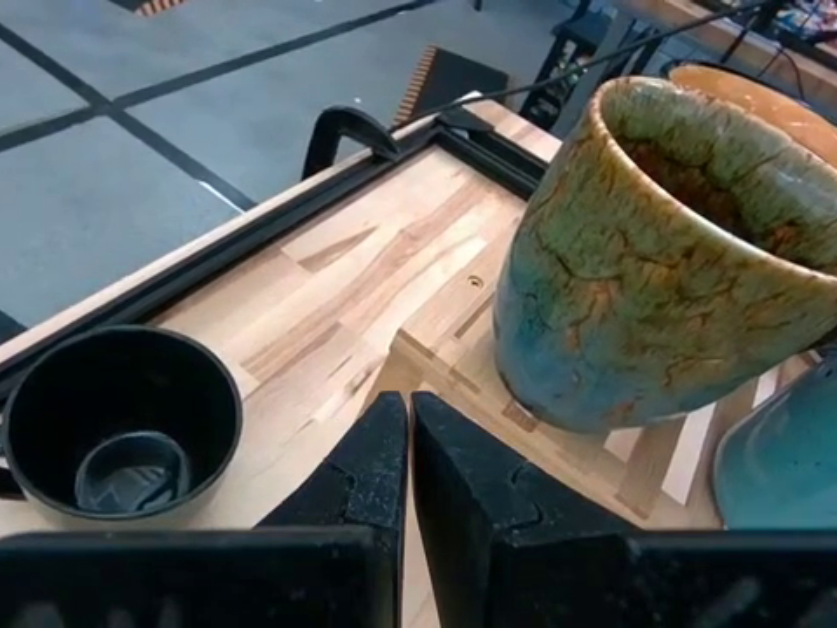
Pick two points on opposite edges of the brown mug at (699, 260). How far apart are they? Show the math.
Actual span ≈ 13.1 cm
Edges: (590, 431), (784, 129)
Span in pixels = √((784 - 590)² + (431 - 129)²) = 359 px
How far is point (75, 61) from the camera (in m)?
2.29
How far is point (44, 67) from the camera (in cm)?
220.7
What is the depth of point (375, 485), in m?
0.07
